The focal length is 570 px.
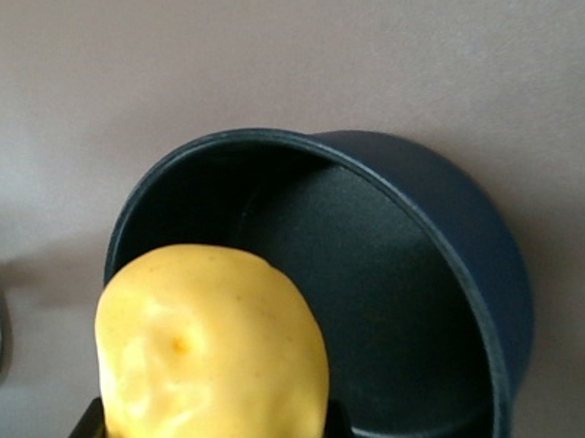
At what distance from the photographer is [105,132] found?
0.358m

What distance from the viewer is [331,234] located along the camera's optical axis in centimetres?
27.8

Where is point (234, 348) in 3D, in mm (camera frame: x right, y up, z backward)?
(-14, -30, -132)

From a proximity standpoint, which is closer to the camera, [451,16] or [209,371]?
[209,371]

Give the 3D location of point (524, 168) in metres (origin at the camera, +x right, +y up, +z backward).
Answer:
(0.093, 0.020, -0.233)

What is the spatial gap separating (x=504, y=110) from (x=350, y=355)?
5.31 inches

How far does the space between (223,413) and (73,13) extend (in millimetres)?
314

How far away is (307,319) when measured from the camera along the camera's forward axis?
0.482 ft

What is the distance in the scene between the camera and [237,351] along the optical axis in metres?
0.131

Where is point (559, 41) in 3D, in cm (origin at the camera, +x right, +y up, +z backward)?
(10.1, 6.7, -21.9)

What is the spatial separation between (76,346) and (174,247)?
1.013ft

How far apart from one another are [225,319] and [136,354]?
0.076ft

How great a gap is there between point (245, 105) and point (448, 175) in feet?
0.388

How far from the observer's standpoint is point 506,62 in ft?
0.753

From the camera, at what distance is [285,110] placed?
286mm

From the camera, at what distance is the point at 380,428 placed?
0.281 m

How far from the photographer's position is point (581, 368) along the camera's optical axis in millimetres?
235

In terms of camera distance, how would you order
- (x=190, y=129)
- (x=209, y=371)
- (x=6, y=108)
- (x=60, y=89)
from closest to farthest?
(x=209, y=371), (x=190, y=129), (x=60, y=89), (x=6, y=108)

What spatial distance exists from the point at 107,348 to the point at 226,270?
0.116 feet

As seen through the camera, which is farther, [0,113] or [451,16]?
[0,113]

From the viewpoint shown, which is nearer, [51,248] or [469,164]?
[469,164]

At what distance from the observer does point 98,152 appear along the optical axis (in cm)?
36.5

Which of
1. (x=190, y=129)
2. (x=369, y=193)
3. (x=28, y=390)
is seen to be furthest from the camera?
(x=28, y=390)
